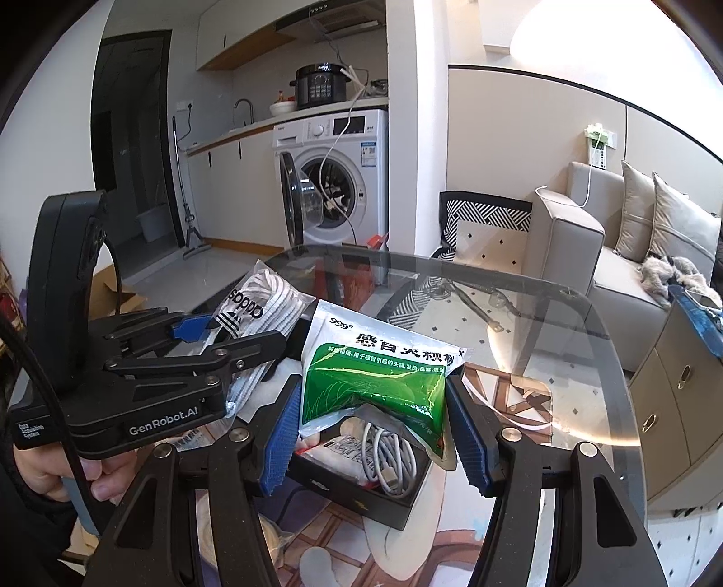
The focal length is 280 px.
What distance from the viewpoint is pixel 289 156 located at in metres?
0.930

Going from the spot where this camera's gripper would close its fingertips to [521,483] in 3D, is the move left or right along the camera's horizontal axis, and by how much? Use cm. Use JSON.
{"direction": "right", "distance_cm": 3.5}

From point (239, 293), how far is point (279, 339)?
51mm

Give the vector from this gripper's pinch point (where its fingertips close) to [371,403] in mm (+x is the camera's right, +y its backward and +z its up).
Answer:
(-2, 25, 1)

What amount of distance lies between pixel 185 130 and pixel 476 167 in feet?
7.332

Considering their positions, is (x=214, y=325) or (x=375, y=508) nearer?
(x=375, y=508)

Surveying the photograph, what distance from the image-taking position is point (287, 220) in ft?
4.323

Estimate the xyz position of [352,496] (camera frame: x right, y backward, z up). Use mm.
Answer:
(-15, -148, -117)

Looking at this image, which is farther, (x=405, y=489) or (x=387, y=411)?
(x=405, y=489)

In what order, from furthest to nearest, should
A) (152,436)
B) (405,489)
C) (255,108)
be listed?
(255,108), (405,489), (152,436)

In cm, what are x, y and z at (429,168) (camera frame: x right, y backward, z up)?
(25.6, -115.2, 67.5)

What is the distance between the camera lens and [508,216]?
1.384m

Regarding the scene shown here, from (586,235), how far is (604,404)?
62.3 cm

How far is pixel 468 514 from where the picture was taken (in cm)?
16.7

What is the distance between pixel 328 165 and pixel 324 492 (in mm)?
1253

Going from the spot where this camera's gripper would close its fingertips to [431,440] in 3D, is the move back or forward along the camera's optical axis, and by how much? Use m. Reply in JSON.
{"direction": "back", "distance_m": 0.028}

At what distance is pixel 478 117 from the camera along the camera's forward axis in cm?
116.4

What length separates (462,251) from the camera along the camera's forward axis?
1639 mm

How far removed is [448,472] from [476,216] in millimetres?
1544

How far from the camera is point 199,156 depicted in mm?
1572

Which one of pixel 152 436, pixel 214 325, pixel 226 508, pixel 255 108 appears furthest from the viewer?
pixel 255 108

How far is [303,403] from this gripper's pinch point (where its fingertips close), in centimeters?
3.8

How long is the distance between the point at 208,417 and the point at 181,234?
97.35 inches

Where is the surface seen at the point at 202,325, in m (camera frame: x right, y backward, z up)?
(-0.122, -0.168, -0.009)

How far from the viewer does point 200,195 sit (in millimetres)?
1779

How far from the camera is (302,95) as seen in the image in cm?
104.3

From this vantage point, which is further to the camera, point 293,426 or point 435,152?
point 435,152
